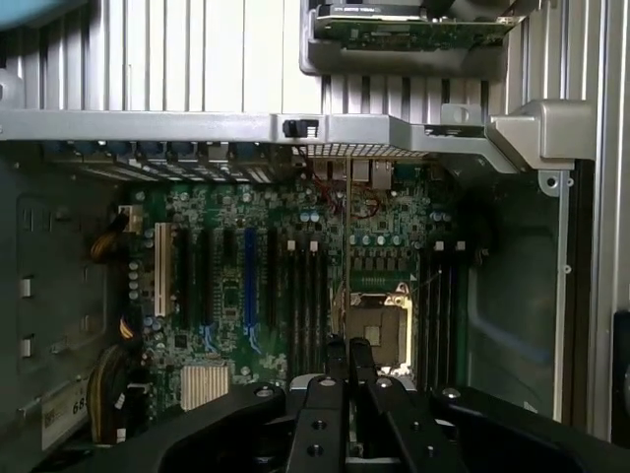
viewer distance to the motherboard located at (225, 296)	37 cm
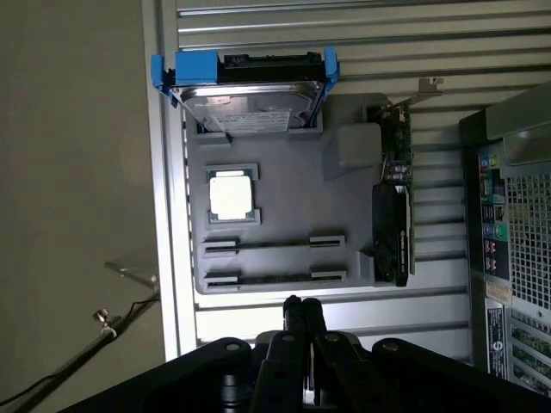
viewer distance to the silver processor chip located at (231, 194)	35 cm
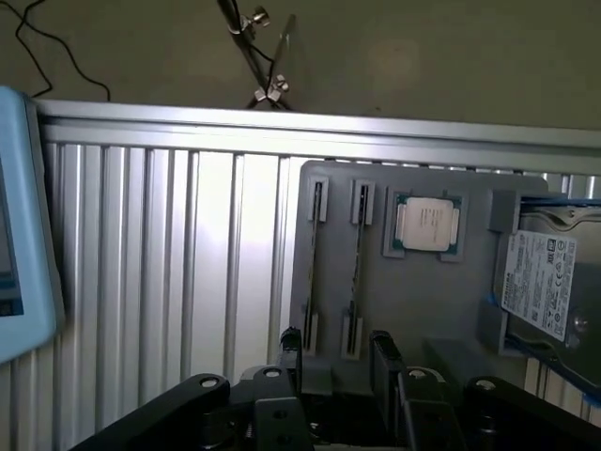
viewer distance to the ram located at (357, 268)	31 cm
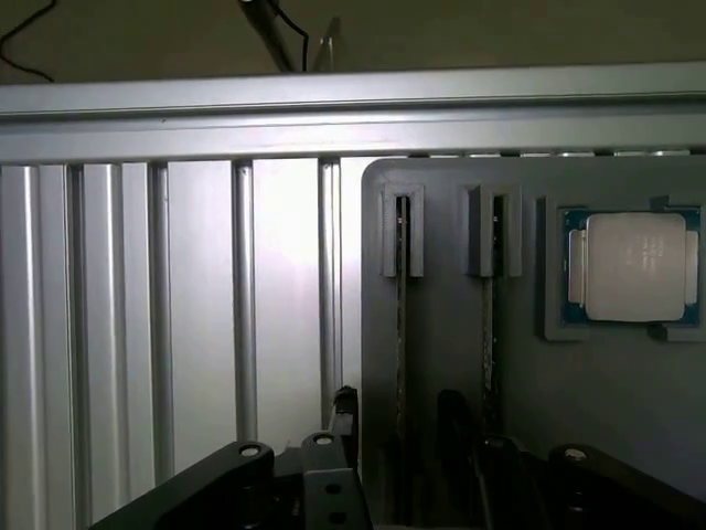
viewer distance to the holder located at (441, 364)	18 cm
